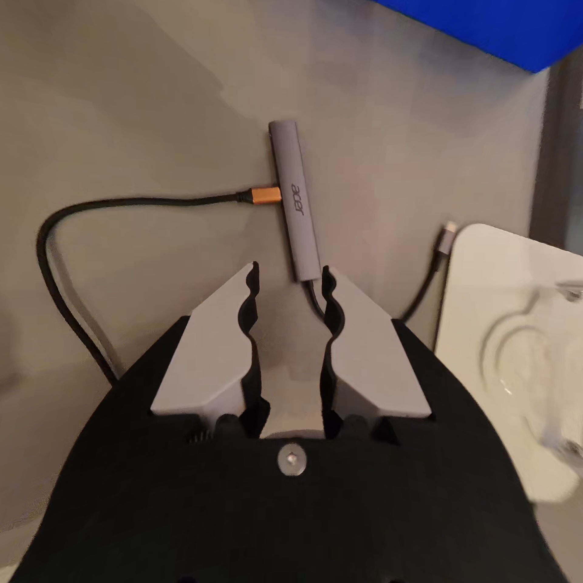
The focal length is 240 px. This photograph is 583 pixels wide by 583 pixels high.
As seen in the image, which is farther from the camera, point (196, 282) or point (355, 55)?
point (355, 55)

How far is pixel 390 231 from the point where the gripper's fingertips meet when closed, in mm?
105

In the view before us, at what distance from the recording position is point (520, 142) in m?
0.234

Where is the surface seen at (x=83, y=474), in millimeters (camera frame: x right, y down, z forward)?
(-43, 38, 50)

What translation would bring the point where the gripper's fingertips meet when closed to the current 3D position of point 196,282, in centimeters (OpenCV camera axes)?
(-6.9, 0.8, 2.6)

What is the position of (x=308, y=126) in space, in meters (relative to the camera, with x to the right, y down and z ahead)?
(0.014, -0.132, 0.197)

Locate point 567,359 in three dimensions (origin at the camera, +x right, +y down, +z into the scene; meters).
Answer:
(0.257, 0.064, 0.228)

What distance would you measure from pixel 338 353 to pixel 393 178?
0.620ft

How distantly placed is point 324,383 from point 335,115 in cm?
21.3

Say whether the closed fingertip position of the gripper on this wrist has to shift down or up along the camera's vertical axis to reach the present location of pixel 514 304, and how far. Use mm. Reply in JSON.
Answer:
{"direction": "down", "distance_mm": 27}

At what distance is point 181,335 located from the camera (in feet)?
0.277

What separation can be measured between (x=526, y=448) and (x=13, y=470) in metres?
0.390

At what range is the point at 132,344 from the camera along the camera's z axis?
0.169 metres

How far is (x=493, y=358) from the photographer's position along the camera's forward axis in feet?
0.688

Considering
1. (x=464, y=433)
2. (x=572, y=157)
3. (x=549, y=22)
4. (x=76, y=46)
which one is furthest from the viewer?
(x=572, y=157)

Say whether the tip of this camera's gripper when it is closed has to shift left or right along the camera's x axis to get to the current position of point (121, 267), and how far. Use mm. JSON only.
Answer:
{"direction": "left", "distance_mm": 118}

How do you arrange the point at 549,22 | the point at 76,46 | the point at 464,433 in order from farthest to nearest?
1. the point at 549,22
2. the point at 76,46
3. the point at 464,433

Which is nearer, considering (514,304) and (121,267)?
(121,267)

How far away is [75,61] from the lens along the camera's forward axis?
16.7cm

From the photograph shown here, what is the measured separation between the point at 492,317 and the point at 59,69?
1.247 feet

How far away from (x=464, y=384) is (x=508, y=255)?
0.123 m

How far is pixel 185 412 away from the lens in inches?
2.43

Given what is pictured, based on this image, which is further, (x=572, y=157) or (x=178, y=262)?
(x=572, y=157)

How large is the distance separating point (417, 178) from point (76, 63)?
0.268 meters

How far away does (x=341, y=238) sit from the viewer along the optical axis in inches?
7.82

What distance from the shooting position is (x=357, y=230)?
201 millimetres

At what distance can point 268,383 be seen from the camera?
0.184 m
